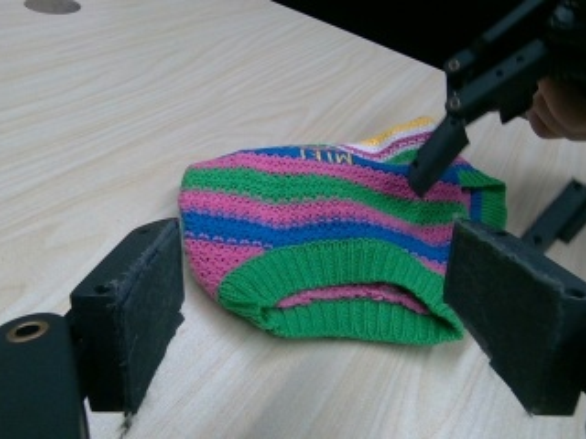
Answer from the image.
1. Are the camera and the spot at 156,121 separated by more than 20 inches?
Nope.
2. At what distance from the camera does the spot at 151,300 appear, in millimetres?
The camera is 80 millimetres from the spot at 151,300.
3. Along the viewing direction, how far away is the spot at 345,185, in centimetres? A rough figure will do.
Depth: 22 centimetres.
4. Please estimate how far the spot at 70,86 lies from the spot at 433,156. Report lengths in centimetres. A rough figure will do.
Close to 25 centimetres.
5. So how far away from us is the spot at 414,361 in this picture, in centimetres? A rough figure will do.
About 18 centimetres from the camera.
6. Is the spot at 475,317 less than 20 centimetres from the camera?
Yep.
